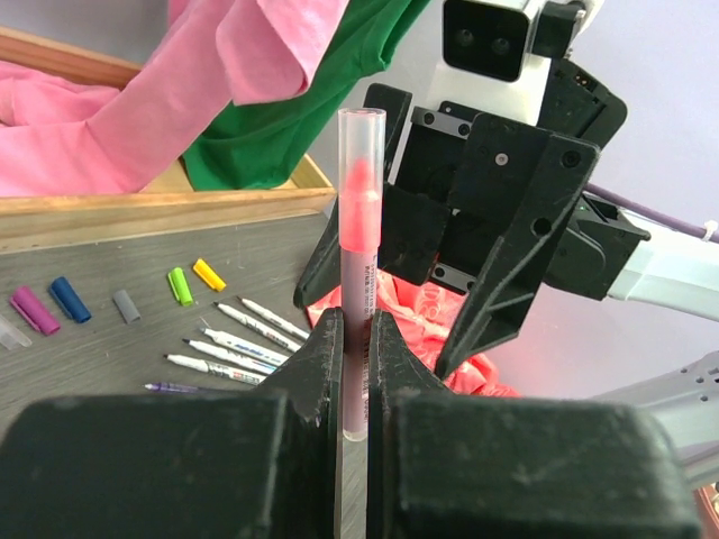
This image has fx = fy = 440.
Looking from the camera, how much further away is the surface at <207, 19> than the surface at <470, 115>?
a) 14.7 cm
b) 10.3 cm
b
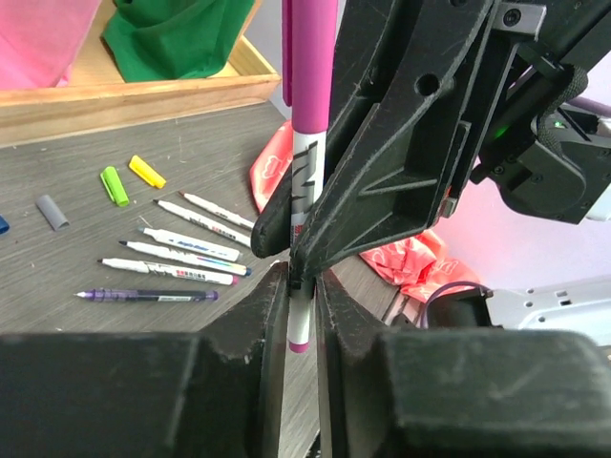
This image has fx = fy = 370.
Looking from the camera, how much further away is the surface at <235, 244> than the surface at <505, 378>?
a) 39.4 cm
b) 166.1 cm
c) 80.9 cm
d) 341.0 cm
a
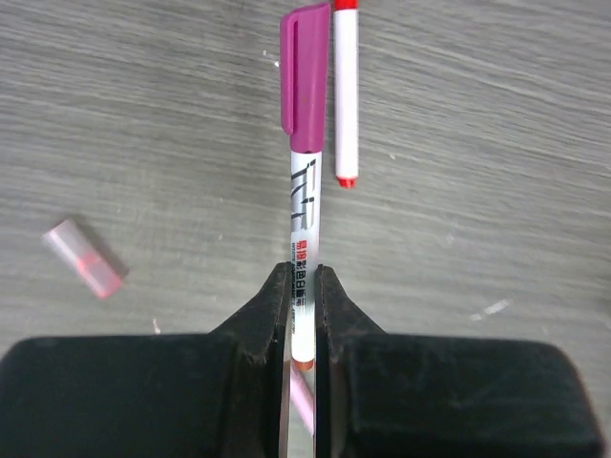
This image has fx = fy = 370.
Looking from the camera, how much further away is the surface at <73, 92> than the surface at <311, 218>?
2.3 cm.
